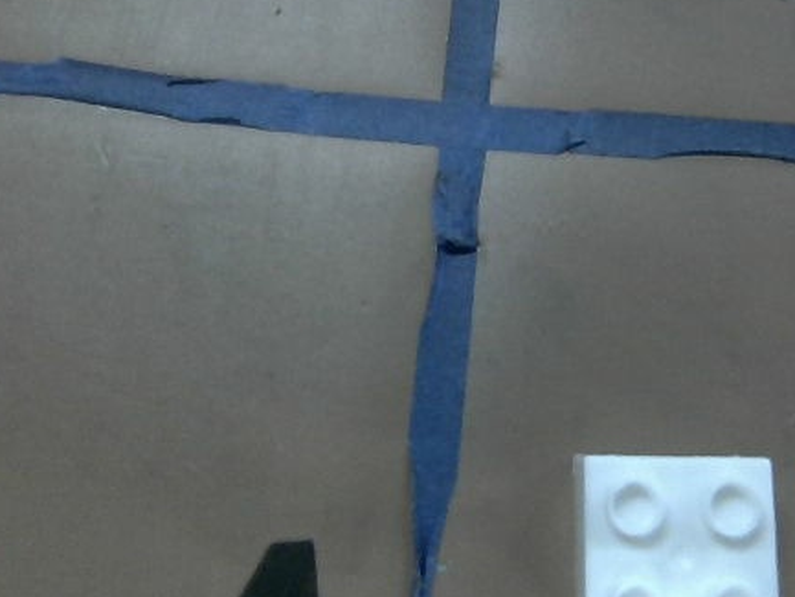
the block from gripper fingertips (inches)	1.0
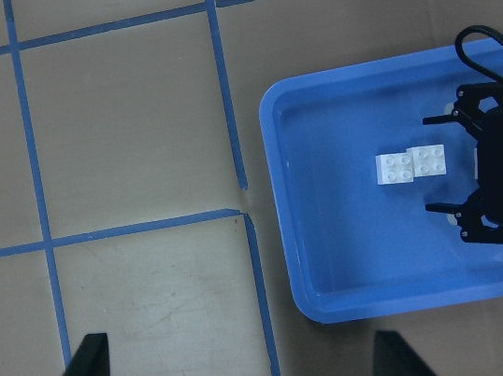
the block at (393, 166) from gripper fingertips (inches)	14.3
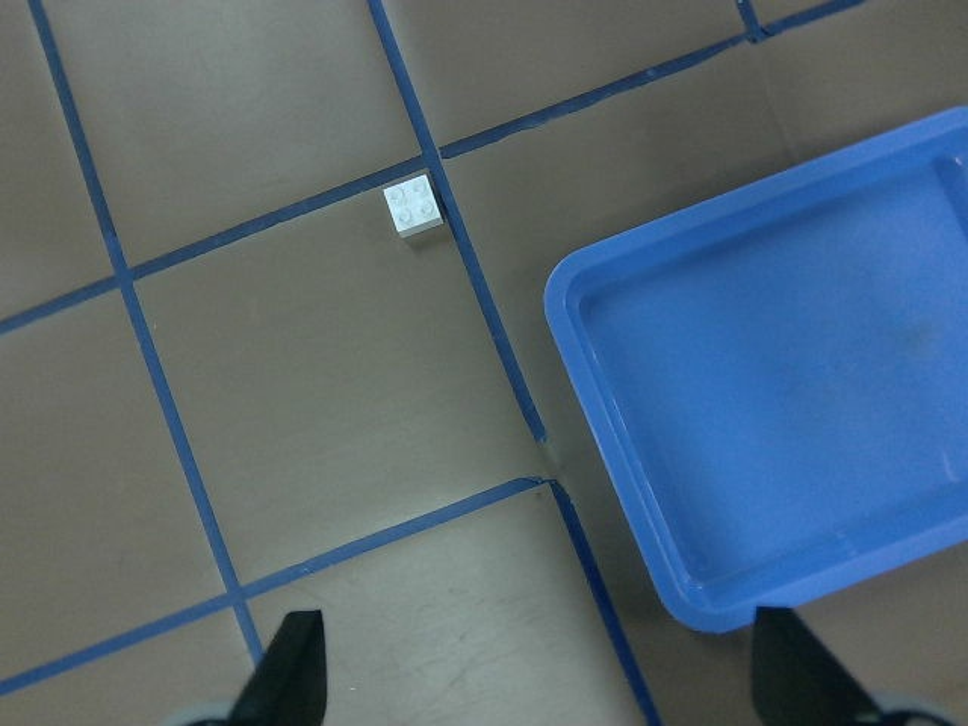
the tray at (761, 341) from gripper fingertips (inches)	14.2
